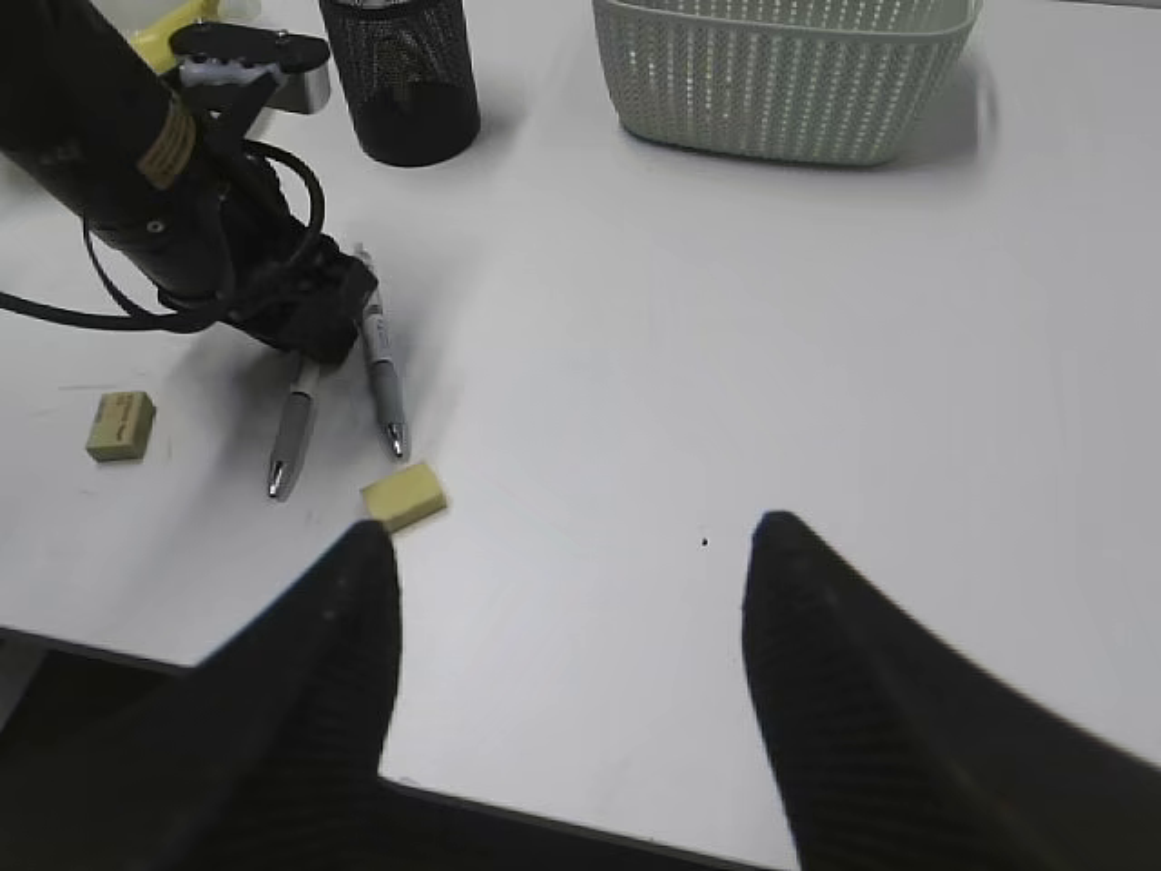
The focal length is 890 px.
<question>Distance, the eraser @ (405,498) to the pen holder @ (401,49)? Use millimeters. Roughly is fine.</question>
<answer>240 mm.</answer>
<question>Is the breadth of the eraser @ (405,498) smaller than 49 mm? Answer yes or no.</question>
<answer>Yes.</answer>
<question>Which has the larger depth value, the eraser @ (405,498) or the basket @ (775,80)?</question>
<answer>The basket.</answer>
